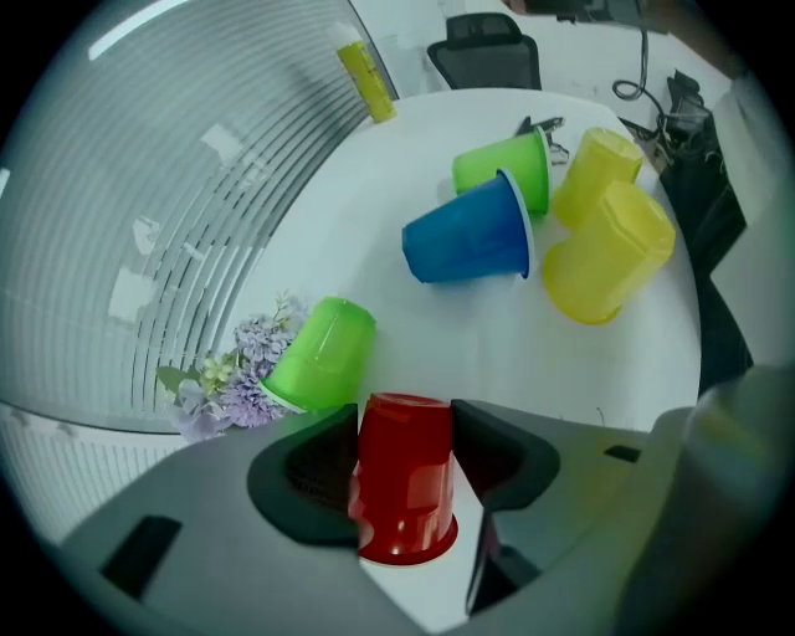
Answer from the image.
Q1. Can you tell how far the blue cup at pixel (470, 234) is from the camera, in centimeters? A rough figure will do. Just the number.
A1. 10

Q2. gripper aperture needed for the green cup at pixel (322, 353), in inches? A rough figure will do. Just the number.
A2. 2

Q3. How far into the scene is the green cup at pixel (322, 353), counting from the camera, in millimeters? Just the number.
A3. 108

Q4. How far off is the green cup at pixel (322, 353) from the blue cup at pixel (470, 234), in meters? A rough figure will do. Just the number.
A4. 0.11

